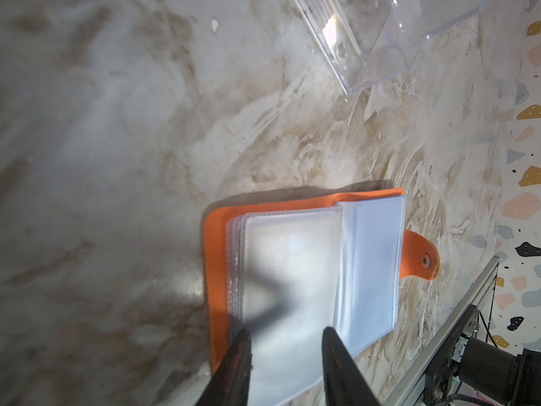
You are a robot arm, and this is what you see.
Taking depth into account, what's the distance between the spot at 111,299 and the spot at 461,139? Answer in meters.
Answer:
0.337
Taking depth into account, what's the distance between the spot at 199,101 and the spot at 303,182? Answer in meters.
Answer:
0.058
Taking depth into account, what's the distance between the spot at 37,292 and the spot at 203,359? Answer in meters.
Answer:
0.059
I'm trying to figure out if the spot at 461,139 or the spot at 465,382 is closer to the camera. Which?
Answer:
spot at 461,139
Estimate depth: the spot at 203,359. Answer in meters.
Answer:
0.094
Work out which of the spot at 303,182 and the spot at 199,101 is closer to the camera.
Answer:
spot at 199,101
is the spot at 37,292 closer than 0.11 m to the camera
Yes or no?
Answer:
Yes
